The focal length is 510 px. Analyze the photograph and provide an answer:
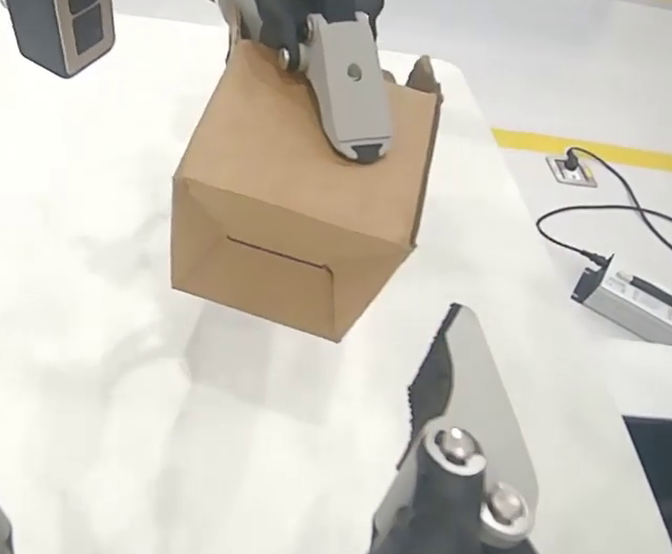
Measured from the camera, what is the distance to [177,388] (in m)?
0.28

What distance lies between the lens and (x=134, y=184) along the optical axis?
378mm

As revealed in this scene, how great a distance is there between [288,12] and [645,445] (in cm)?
68.4

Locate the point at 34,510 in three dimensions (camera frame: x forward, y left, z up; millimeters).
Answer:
(211, 141, -114)

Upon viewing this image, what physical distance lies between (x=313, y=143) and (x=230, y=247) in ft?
0.16

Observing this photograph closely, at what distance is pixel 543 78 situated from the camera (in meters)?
2.10

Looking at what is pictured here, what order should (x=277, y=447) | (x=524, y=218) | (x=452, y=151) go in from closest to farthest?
(x=277, y=447)
(x=524, y=218)
(x=452, y=151)

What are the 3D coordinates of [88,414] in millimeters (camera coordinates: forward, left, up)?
(250, 131, -76)

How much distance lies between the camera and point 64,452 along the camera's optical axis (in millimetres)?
233

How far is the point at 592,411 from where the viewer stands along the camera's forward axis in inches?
14.05

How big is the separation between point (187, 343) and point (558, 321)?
263 millimetres

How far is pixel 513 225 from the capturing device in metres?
0.47

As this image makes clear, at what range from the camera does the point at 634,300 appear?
1288mm

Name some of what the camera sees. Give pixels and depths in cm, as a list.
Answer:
- white table [21,196]: 33.7 cm
- carton [281,218]: 17.0 cm

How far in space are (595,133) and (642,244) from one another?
52.0 cm

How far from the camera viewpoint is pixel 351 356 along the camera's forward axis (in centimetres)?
32.9

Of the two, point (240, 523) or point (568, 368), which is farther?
point (568, 368)

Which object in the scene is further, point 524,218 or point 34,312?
point 524,218
